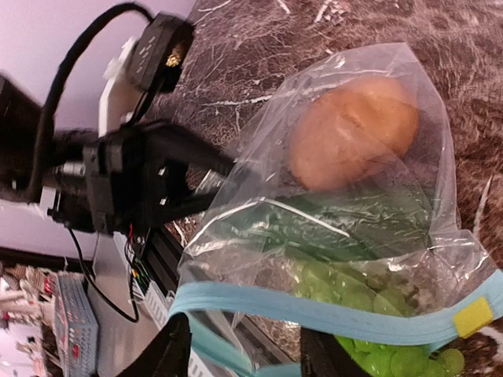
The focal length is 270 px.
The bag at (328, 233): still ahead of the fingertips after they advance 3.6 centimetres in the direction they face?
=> Yes.
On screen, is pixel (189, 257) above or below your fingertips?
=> Above.
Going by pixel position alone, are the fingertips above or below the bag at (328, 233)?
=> Below.
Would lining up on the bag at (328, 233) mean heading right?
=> Yes.
